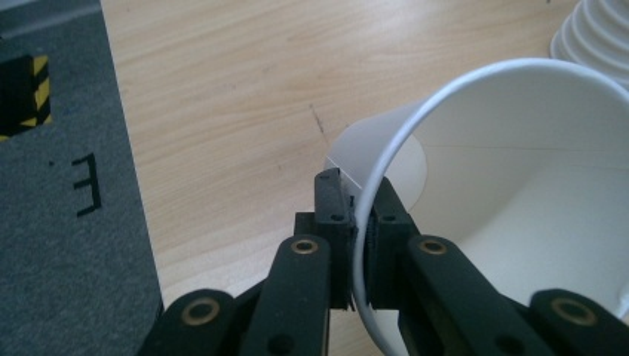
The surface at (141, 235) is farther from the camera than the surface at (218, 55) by 0.636 metres.
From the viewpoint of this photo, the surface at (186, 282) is 0.218 metres away.
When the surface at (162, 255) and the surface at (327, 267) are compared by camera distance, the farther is the surface at (162, 255).
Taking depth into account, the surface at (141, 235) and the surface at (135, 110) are 0.774 metres apart.
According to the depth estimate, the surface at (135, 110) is 0.288 metres from the camera.
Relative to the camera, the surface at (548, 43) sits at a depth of 0.286 metres.
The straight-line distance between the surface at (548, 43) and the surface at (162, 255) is 0.367 metres.
